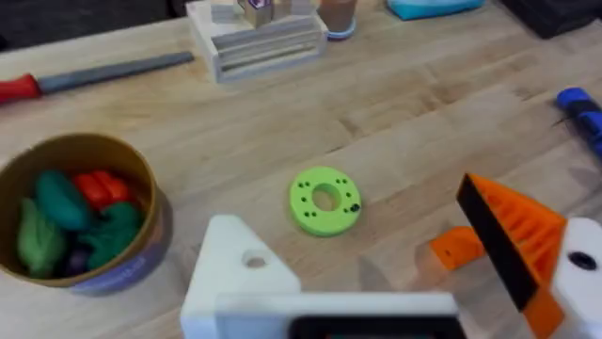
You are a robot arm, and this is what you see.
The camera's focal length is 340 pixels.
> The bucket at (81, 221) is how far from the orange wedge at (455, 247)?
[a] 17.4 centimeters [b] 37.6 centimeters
[b]
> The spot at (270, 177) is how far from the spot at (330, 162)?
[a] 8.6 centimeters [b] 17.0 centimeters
[a]
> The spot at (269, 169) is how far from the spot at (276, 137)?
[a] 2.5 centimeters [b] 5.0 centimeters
[b]
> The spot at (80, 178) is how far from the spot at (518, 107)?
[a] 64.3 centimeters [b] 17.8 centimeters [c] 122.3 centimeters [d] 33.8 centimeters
[a]
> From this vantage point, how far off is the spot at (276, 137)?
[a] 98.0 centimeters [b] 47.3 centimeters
[b]
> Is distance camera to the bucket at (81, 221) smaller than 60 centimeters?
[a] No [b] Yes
[b]
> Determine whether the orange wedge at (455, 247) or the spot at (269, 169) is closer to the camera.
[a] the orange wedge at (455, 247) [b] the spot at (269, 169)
[a]
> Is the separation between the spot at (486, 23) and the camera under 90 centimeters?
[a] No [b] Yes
[b]
